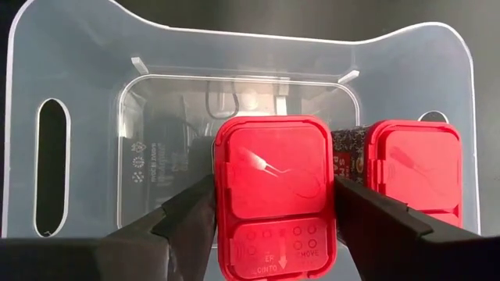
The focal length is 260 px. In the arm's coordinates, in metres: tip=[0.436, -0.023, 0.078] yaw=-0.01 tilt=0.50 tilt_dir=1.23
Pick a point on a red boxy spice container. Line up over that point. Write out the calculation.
Red boxy spice container: pixel (273, 151)
Going straight down, the gripper lands at: (278, 184)
Error right in the picture: about -0.005 m
Error up in the picture: about 0.013 m
Picture right, in the arm's axes = (cos(yaw), sin(yaw)) = (cos(-0.01), sin(-0.01)) = (1.000, -0.010)
Picture up, in the arm's axes = (-sin(yaw), cos(yaw)) = (0.010, 1.000)
Move = error right * picture right + error up * picture up = -0.005 * (1.000, -0.010) + 0.013 * (0.010, 1.000) = (-0.005, 0.013) m
New position = tip + move = (0.436, -0.023) + (-0.005, 0.013) = (0.431, -0.010) m
Distance to move = sqrt((-0.005)^2 + 0.013^2) = 0.014 m
Lined up already (within 0.02 m)? 0.014 < 0.02, so yes
